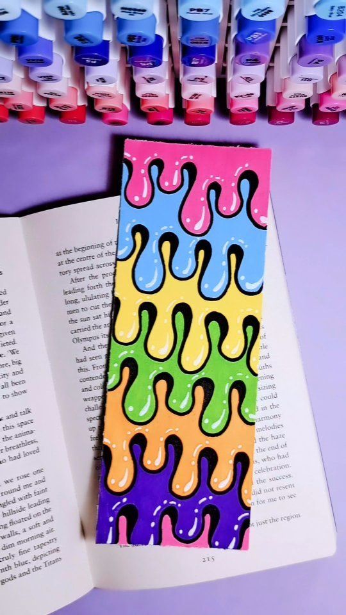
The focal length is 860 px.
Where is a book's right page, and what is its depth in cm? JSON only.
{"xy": [278, 419], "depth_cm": 43.0}
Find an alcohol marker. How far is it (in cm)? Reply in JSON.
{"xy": [84, 30], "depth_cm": 32.4}
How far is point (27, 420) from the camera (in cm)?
42.7
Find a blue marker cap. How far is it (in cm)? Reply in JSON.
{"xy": [136, 31], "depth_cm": 32.6}
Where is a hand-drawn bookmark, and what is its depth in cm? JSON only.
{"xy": [183, 345], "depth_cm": 42.5}
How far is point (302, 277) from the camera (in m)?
0.434
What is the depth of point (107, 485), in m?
0.424
